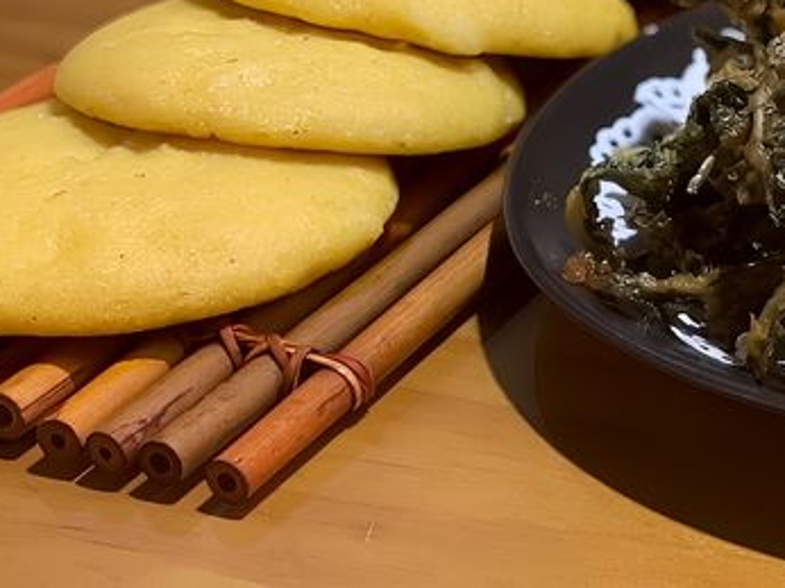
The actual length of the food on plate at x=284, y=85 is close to 3.7 inches.
